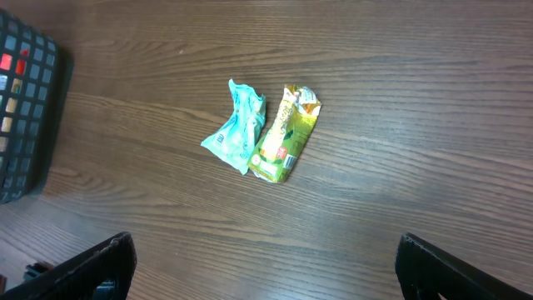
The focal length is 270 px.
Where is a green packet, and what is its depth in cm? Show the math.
Location: (276, 152)
Edges: (263, 178), (308, 88)
Apparent span = sqrt((308 - 263)^2 + (178 - 88)^2) = 101 px
Actual span ≈ 14.1 cm
Distance from the camera = focal length * actual span / apparent span = 270 * 14.1 / 101 = 37.7 cm
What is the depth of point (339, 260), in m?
0.369
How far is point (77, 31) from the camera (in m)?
0.603
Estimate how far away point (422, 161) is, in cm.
34.9
